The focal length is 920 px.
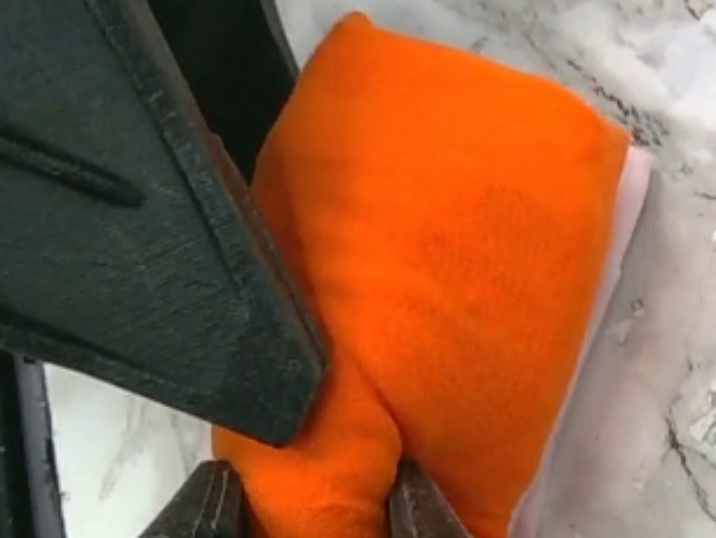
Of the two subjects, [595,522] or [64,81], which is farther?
[595,522]

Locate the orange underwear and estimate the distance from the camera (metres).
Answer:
(423,266), 0.131 metres

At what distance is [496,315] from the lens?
13.6 cm

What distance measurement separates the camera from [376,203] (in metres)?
0.132

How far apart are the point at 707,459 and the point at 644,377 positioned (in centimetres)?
1.8

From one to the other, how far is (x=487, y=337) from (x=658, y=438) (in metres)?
0.040

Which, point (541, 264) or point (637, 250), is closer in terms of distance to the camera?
point (541, 264)

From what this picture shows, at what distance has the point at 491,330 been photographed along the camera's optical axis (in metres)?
0.136

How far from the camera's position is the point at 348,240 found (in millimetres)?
131

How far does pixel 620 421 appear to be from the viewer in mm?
157

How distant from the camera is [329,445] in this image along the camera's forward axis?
0.124 m

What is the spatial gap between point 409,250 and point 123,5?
4.9cm

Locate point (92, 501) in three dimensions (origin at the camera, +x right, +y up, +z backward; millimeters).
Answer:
(-68, -60, -232)

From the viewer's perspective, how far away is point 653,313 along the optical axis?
0.529 feet

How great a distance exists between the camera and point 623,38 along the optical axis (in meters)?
0.189

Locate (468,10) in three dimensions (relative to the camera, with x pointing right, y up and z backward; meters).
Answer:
(0.025, 0.059, -0.219)

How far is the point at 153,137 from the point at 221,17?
0.270ft

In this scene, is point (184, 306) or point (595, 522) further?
point (595, 522)
